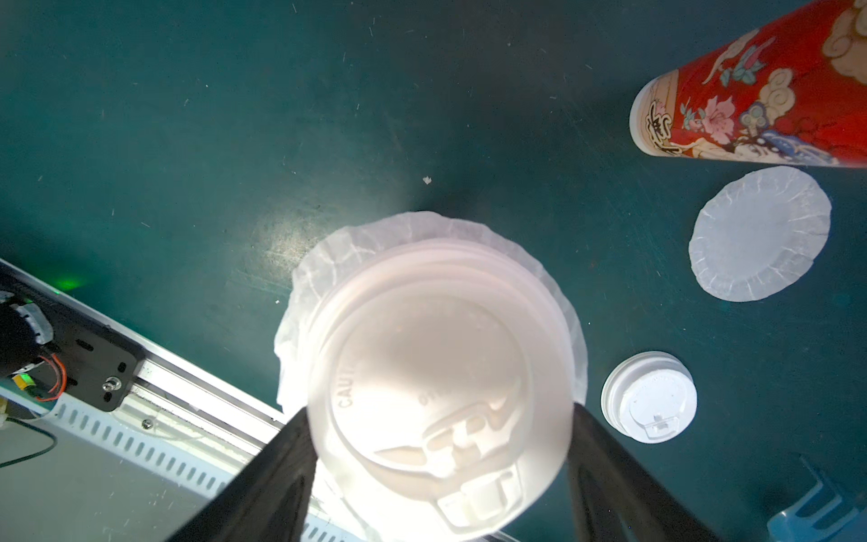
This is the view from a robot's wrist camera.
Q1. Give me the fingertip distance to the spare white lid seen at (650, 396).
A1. 31.0cm

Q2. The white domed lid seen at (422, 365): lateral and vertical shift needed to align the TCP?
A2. 0.4cm left, 2.3cm up

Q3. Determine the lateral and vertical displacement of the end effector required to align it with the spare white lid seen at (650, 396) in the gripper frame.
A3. 21.5cm right, 16.2cm down

